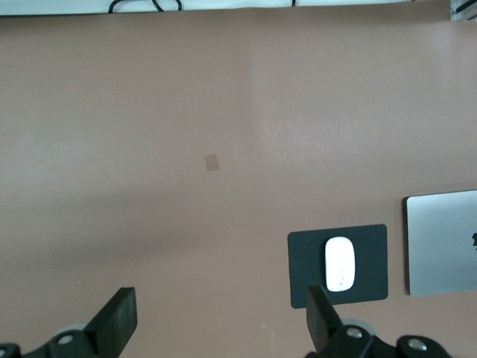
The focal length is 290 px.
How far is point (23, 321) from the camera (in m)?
0.562
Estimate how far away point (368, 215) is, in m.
0.583
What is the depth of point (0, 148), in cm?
52.9
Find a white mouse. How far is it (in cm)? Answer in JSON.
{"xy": [338, 249], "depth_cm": 58.1}
